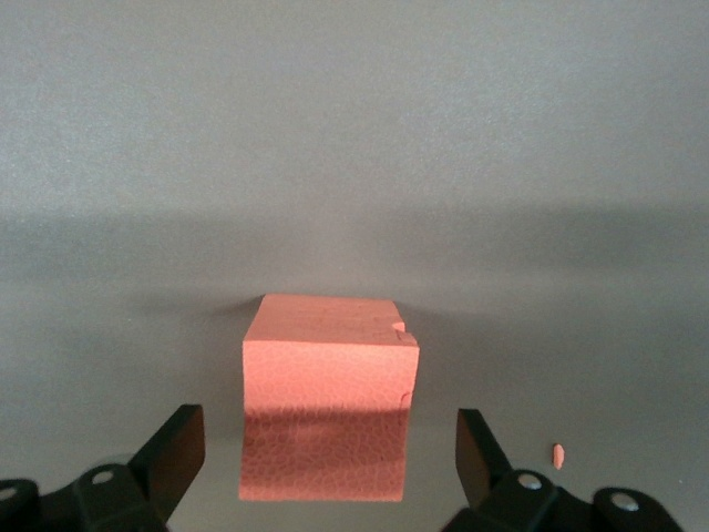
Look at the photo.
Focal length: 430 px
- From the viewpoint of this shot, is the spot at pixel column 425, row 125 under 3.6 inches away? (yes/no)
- no
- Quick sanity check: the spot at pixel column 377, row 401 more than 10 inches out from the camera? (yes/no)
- no
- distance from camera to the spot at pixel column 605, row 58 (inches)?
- 7.3 inches
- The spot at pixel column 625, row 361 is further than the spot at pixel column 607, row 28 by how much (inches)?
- 1.2 inches
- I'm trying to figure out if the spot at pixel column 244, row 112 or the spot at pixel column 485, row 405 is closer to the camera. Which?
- the spot at pixel column 244, row 112
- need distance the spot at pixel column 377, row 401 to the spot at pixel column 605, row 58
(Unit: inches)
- 6.9 inches
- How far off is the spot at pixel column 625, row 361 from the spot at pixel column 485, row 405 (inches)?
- 2.9 inches
